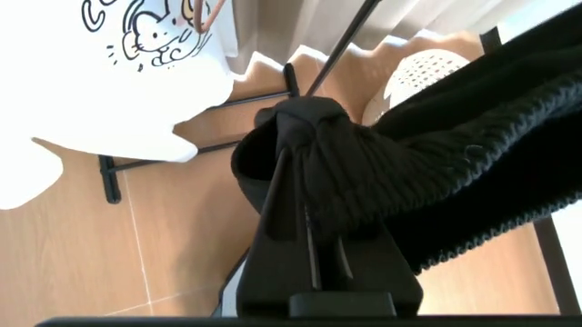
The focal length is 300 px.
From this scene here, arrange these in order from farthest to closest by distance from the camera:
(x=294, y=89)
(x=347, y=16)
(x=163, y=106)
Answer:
(x=294, y=89), (x=347, y=16), (x=163, y=106)

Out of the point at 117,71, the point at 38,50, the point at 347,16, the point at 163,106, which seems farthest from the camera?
the point at 347,16

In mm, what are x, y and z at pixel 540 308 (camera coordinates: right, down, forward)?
(1102, 629, 1273)

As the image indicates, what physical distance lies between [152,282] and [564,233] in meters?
1.622

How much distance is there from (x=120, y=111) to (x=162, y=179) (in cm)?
70.4

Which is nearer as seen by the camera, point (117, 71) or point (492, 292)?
point (117, 71)

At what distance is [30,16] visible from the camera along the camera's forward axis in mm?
267

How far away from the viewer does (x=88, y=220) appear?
1.058 m

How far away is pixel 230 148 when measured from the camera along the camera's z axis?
1.162 meters

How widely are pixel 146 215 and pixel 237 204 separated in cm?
32.9

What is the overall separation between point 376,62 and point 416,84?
0.205m

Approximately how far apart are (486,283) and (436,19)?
1.127 m

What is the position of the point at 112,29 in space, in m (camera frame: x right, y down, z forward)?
(-0.216, -0.167, 0.370)

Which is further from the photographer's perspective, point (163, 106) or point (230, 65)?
point (230, 65)

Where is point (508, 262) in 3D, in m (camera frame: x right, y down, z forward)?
(0.966, 0.429, 1.275)

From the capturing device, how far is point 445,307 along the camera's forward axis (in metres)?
1.212

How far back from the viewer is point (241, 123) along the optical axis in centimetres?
117.1

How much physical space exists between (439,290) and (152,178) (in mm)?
1226

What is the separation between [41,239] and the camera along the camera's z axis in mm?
1029

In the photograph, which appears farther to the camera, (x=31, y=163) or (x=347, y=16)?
(x=347, y=16)

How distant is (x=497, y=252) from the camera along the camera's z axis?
4.177 ft

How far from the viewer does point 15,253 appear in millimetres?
1013

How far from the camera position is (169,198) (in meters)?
1.106
